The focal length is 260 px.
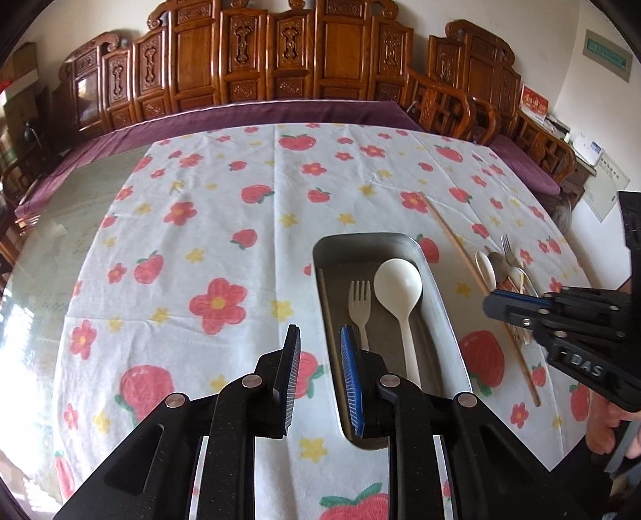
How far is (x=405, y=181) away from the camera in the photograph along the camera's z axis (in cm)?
44.5

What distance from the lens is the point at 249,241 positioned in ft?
1.083

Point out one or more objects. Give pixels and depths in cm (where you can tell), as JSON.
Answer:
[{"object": "grey oblong metal tray", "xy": [439, 302], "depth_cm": 23.2}, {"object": "long brown wooden chopstick", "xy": [450, 236], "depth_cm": 36.6}, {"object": "flower-and-strawberry printed tablecloth", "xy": [206, 219], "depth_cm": 35.2}, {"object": "thin pale chopstick", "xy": [328, 315]}, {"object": "white plastic ladle-shaped spoon", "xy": [400, 293], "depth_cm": 27.7}, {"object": "white plastic fork", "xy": [359, 306], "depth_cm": 27.2}]

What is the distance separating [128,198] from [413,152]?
0.620m

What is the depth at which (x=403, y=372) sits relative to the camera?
0.232m

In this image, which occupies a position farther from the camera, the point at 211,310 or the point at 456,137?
the point at 456,137

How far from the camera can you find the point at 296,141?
51.2 cm

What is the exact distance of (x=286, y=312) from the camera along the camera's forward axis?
27.3 cm

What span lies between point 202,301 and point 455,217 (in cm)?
41.6

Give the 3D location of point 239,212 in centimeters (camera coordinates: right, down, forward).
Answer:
(-12.1, -7.1, 36.3)

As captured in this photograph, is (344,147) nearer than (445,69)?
Yes

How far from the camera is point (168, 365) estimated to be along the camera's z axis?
0.220 metres

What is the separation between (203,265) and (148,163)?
371mm

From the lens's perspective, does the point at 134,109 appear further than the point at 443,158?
Yes

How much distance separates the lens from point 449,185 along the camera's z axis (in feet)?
1.512

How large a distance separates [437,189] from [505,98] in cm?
139.6

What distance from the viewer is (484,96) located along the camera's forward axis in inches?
40.72

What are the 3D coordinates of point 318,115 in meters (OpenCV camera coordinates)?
(-0.008, -0.569, 0.885)
